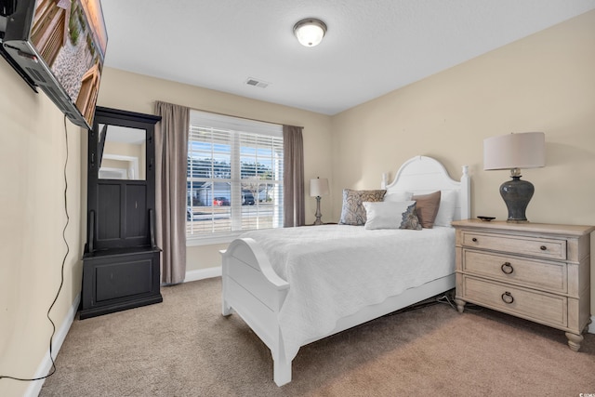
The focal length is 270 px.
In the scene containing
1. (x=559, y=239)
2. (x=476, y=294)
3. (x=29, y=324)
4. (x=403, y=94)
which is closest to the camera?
(x=29, y=324)

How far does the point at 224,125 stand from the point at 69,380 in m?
3.02

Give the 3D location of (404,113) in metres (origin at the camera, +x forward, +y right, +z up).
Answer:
(3.54, 1.42, 1.12)

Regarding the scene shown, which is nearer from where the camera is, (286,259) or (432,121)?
(286,259)

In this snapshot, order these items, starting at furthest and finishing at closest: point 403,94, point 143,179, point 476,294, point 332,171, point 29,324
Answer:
1. point 332,171
2. point 403,94
3. point 143,179
4. point 476,294
5. point 29,324

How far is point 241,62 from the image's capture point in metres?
2.89

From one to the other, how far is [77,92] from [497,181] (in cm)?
338

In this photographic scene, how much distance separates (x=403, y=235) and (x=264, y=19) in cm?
215

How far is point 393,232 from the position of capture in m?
2.42

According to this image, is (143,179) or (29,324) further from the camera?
(143,179)

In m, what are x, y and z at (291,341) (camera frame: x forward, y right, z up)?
(1.51, -0.03, -0.81)

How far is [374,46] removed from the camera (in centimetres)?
258

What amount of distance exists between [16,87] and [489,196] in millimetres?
3589

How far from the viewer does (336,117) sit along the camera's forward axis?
4723 millimetres

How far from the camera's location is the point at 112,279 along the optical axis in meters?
2.52

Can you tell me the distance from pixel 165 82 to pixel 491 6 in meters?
3.37

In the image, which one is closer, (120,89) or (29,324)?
(29,324)

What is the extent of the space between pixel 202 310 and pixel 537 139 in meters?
3.20

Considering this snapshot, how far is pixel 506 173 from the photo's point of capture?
259cm

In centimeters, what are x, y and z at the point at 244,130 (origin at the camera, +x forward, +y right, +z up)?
(387, -78, 99)

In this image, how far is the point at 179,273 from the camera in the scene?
128 inches

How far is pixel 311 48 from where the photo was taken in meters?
2.63

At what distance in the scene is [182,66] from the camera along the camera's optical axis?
2977mm
